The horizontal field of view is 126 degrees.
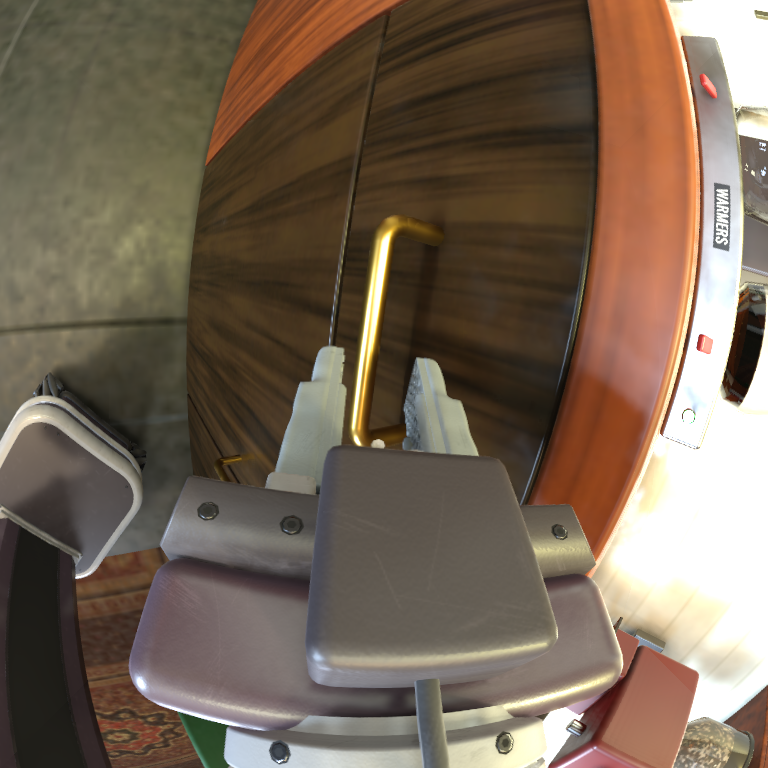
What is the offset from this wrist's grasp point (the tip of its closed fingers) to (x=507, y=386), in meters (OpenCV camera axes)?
(0.063, 0.004, 0.003)

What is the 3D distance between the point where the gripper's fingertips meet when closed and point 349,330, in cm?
10.5

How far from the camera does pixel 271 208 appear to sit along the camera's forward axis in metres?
0.357

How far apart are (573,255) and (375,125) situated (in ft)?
0.611

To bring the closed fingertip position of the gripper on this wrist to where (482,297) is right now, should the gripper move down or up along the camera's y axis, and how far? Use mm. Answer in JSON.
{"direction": "up", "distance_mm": 41}

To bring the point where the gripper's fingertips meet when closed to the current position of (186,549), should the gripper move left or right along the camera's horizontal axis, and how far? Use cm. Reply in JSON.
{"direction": "left", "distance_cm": 3.3}

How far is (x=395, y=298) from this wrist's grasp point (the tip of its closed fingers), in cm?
7.7

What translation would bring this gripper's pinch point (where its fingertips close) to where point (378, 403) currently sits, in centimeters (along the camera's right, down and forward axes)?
(0.0, 1.5, 7.7)

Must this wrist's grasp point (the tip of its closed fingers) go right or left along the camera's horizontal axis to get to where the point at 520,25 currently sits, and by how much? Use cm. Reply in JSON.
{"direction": "right", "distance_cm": 8.3}

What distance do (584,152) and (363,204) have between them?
159 millimetres

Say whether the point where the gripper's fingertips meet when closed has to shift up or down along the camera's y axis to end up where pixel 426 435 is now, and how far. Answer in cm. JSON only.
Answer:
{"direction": "down", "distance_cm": 1.9}

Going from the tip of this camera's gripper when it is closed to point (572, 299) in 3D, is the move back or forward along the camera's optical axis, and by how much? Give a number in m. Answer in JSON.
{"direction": "back", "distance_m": 0.026}

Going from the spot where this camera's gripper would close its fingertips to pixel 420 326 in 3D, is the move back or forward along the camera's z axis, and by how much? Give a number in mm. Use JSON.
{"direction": "forward", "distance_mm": 43}

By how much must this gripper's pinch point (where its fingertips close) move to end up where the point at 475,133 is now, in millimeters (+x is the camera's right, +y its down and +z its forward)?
(55, -137, -3)

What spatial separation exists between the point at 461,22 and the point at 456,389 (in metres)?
0.251

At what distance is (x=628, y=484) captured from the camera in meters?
0.102

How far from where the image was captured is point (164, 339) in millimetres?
863

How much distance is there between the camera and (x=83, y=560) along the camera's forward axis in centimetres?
60.6

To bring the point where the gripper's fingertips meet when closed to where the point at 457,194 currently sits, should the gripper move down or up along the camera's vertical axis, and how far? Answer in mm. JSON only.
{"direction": "up", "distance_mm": 102}

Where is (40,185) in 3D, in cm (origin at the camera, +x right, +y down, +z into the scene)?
(-87.9, -50.8, 47.7)
